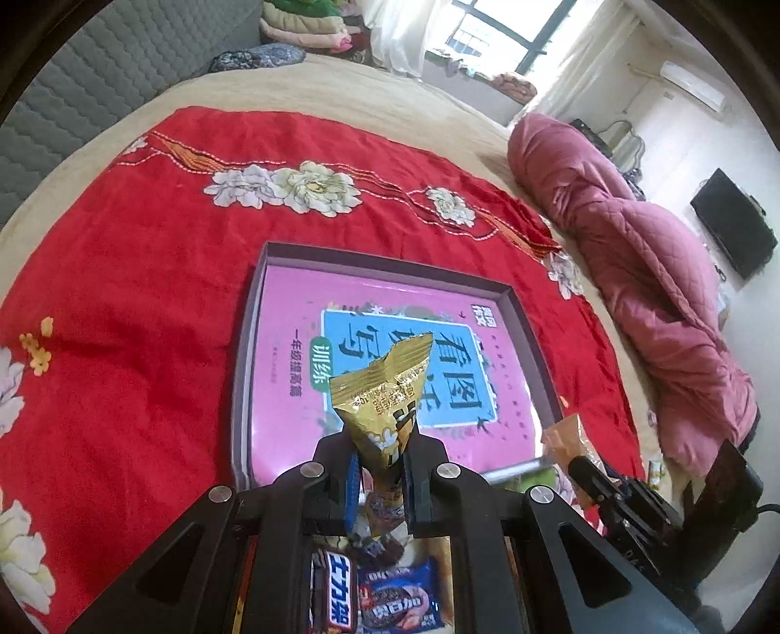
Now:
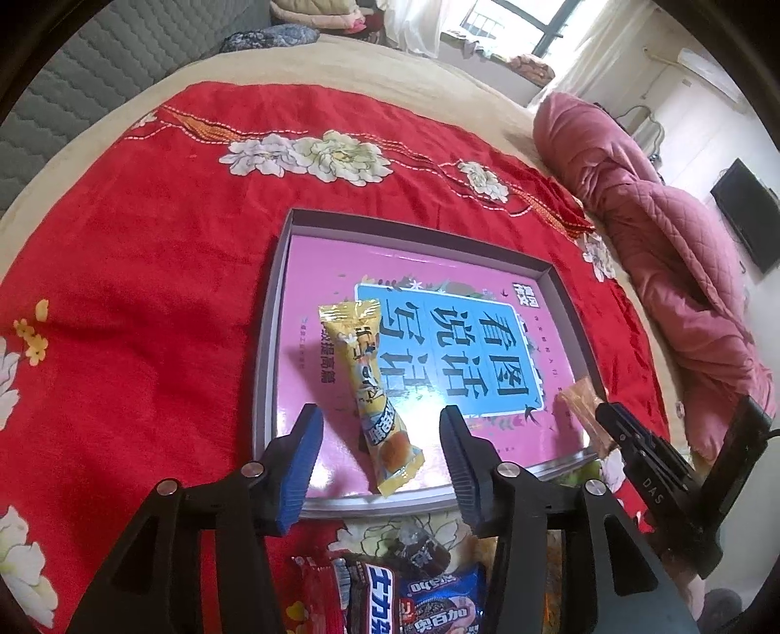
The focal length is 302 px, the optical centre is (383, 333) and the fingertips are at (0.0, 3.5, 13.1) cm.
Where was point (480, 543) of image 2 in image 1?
[431, 541]
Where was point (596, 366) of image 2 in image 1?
[551, 381]
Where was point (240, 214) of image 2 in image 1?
[221, 244]
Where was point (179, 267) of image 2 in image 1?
[168, 293]
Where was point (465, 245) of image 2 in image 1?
[426, 271]
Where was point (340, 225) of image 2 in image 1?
[310, 256]
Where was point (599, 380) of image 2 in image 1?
[554, 395]
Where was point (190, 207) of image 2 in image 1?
[178, 236]
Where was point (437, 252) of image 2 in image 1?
[398, 279]
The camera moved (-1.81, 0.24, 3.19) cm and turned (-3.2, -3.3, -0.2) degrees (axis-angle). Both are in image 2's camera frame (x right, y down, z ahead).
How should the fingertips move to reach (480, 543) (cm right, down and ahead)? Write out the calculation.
Match in image 1: (431, 541)
Lens distortion: too large to triangulate
Depth ≈ 15.7 cm
Right of the camera ≈ 6.4 cm
Down from the camera ≈ 13.9 cm
From the fingertips = (right, down, depth) − fingertips = (6.4, 13.9, 15.7) − (0.0, 3.5, 13.1) = (6.4, 10.4, 2.6) cm
Between the fingers? no
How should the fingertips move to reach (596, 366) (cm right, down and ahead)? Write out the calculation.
Match in image 1: (551, 381)
Lens distortion: too large to triangulate
Depth ≈ 25.1 cm
Right of the camera ≈ 21.7 cm
Down from the camera ≈ 3.3 cm
From the fingertips = (right, down, depth) − fingertips = (21.7, 3.3, 25.1) − (0.0, 3.5, 13.1) = (21.7, -0.2, 12.0) cm
Between the fingers? no
